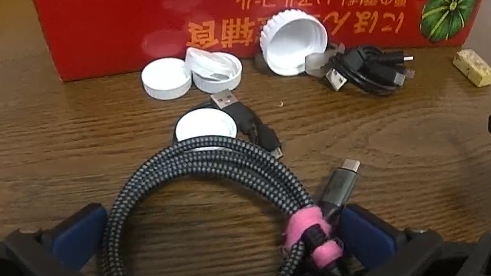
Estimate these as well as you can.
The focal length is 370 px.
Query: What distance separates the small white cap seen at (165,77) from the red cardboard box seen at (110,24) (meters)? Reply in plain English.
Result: Going straight from the small white cap seen at (165,77) to the red cardboard box seen at (110,24) covers 0.045m.
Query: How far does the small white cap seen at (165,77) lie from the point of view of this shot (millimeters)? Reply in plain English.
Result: Looking through the camera, the small white cap seen at (165,77) is about 214mm away.
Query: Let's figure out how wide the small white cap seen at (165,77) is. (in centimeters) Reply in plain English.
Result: The real width of the small white cap seen at (165,77) is roughly 2.9cm.
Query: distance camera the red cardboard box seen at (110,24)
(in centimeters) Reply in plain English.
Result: Looking through the camera, the red cardboard box seen at (110,24) is about 20.0cm away.
